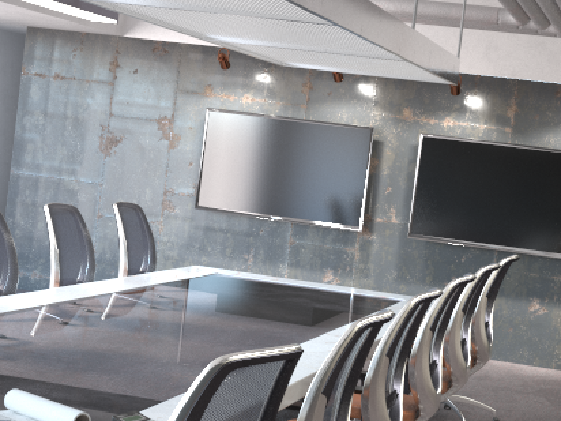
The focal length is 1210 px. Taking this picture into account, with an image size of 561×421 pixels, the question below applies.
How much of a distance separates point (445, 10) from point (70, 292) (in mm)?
3768

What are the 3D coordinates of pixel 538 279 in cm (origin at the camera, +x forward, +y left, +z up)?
(1062, -230, -62)

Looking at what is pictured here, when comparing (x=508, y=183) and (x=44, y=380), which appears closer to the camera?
(x=44, y=380)

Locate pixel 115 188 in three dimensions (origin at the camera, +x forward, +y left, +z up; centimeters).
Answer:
(1187, 156, 21)

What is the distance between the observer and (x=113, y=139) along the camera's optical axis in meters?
11.9

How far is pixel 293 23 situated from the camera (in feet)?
20.2

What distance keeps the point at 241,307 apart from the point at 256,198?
4.31m

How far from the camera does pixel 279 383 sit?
3.46m

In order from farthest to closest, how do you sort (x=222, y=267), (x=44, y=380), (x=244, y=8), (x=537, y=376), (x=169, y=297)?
(x=222, y=267)
(x=537, y=376)
(x=169, y=297)
(x=244, y=8)
(x=44, y=380)

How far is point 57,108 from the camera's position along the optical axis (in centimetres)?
1203

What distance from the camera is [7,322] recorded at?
5727mm

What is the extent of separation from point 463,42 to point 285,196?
7.08ft

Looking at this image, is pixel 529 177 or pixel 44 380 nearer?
pixel 44 380

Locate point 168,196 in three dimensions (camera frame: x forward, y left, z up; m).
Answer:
(11.69, 1.05, 0.13)

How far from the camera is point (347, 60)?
8120mm

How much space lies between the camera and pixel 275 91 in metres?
11.4

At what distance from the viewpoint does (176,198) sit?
11670 millimetres

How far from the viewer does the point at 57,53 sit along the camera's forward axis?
12026mm

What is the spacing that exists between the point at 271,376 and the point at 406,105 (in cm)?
772

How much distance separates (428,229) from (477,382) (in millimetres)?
1732

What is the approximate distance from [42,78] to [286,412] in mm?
5724

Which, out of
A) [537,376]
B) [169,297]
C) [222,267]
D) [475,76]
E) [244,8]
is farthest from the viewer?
[222,267]

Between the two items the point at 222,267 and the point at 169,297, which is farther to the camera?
the point at 222,267
